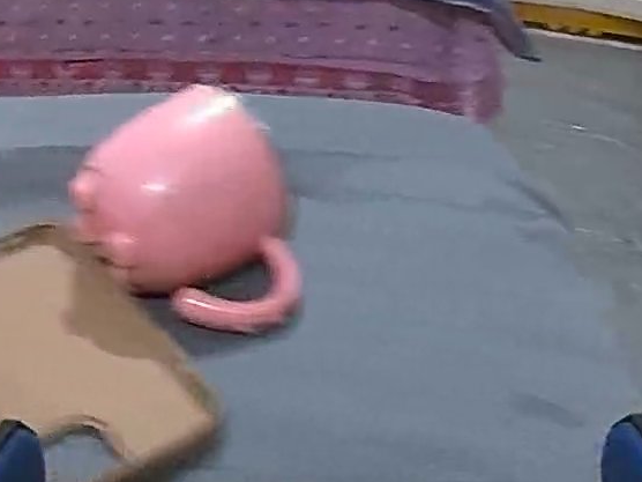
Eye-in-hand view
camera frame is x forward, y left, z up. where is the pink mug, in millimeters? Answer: (269, 54, 8)
